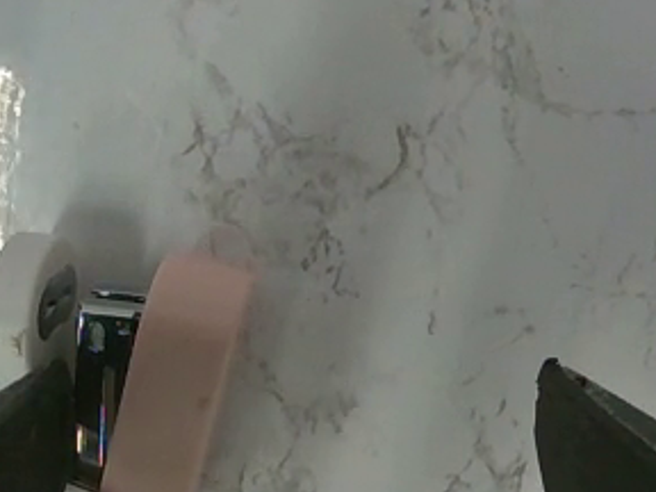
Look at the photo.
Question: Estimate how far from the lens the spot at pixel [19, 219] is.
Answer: 165 mm

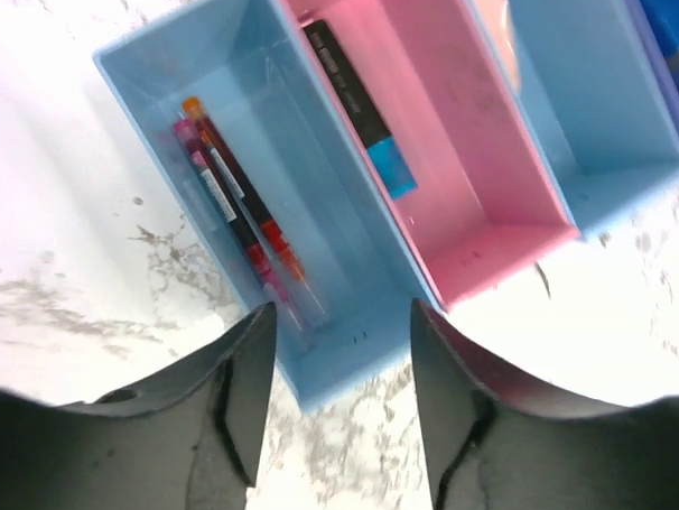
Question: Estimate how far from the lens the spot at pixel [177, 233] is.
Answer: 245 mm

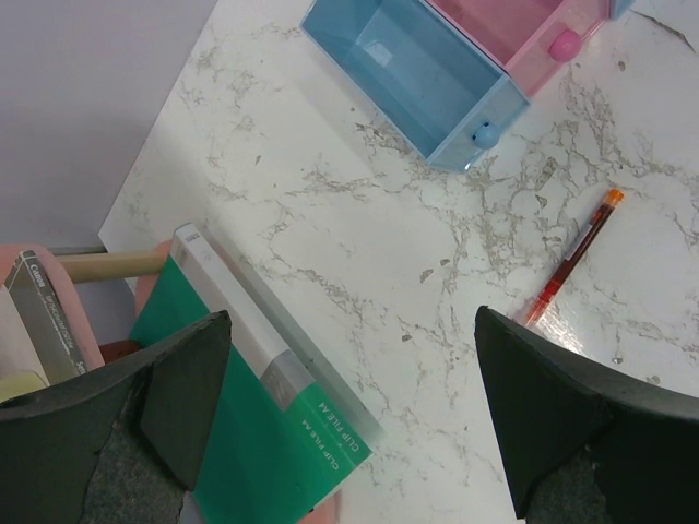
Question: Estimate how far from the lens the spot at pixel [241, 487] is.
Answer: 460 mm

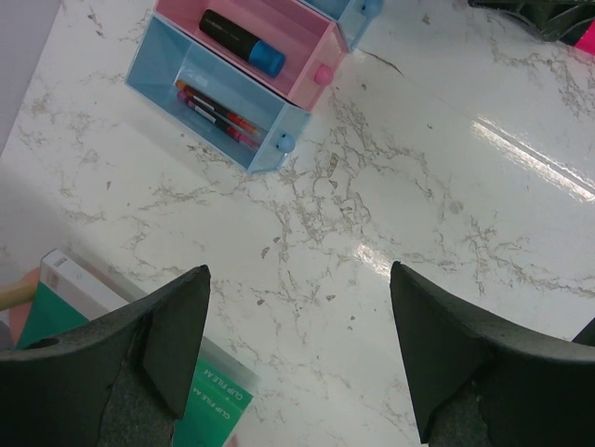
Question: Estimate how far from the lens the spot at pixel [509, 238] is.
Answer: 361 mm

